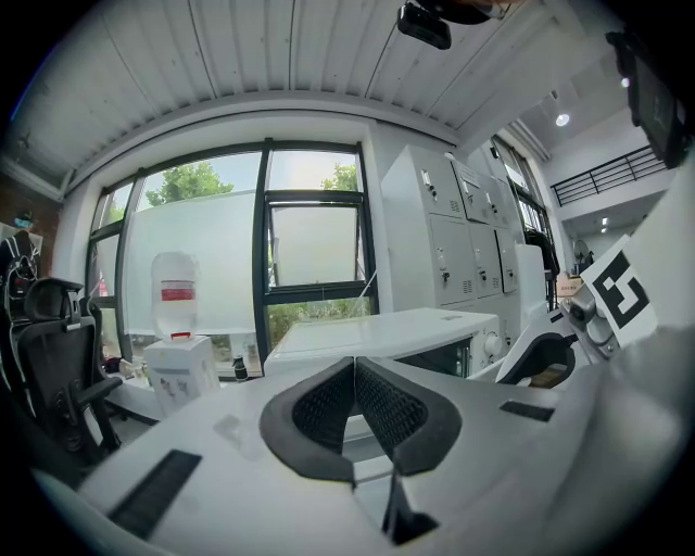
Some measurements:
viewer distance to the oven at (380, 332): 27.4 centimetres
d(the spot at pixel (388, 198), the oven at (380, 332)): 103.3 centimetres
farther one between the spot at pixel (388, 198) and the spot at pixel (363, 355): the spot at pixel (388, 198)
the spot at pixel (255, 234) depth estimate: 112.2 centimetres
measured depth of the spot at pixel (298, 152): 135.7 centimetres
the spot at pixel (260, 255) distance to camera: 111.8 centimetres
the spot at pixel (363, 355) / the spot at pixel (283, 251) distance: 131.2 centimetres
